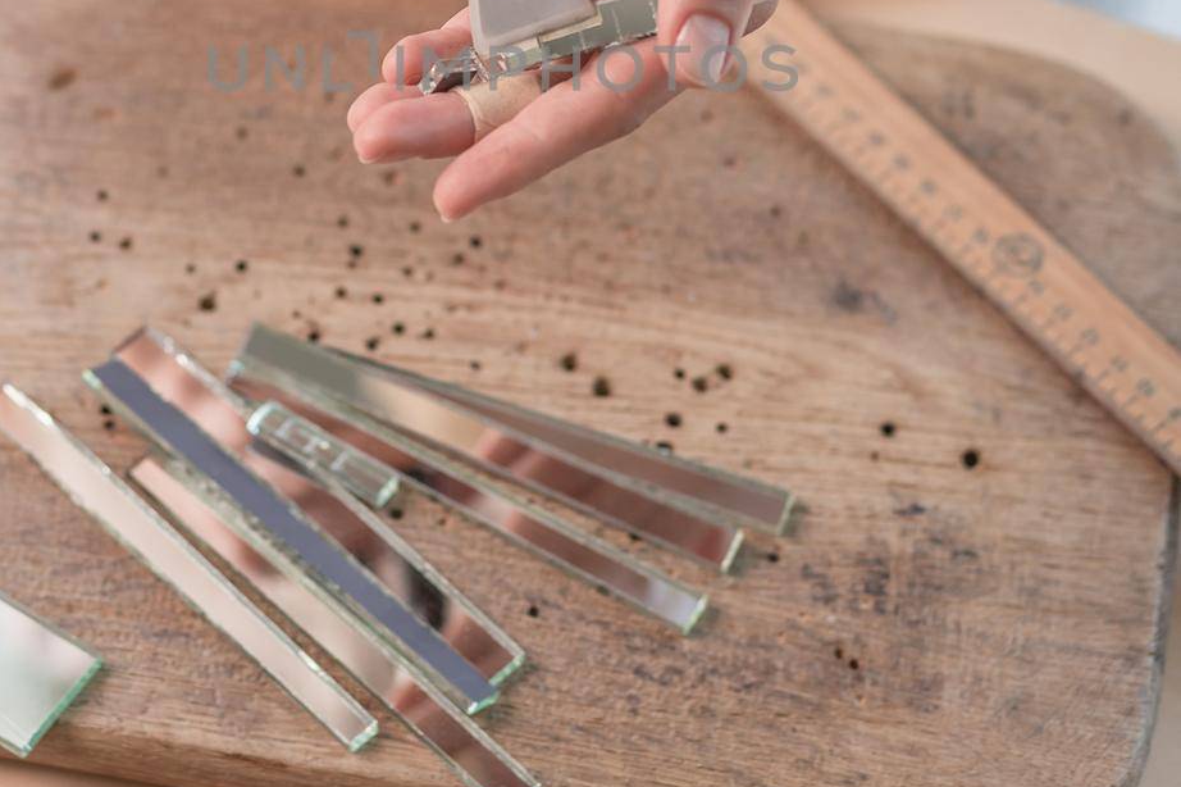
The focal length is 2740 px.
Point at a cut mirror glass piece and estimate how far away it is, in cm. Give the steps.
Pixel: (483, 444)
Opposite edges: (249, 341), (737, 550)
Apparent size = sqrt((737 - 249)**2 + (550 - 341)**2) = 531 px
Real size ~ 14.7 cm
Depth = focal length * real size / apparent size = 2740 * 14.7 / 531 = 75.9 cm
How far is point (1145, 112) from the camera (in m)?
0.871
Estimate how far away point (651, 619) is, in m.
0.727
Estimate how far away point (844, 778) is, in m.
0.698
